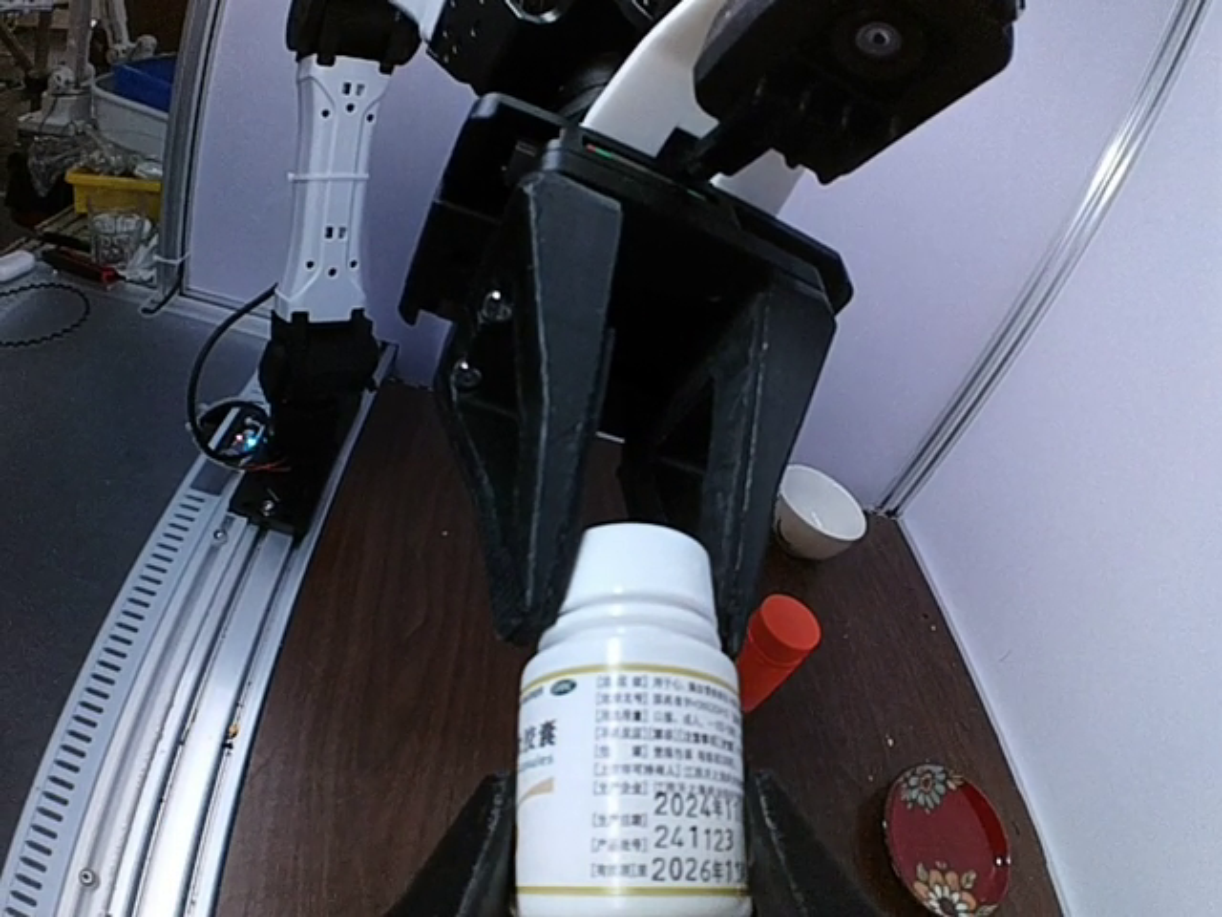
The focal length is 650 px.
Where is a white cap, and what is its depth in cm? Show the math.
Location: (625, 558)
Edge pixels: (575, 568), (710, 573)
Apparent size = sqrt((710 - 575)**2 + (573 - 568)**2) = 135 px
Physical size ~ 2.1 cm
Depth = focal length * physical size / apparent size = 650 * 2.1 / 135 = 10.1 cm
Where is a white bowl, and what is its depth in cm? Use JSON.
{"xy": [821, 539], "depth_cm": 65.3}
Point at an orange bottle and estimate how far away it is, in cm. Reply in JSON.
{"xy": [783, 631], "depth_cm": 44.3}
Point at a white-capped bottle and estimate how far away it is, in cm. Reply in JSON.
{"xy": [631, 721], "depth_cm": 7.5}
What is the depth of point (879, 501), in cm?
92.3
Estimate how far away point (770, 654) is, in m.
0.442
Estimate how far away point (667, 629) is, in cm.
8.8
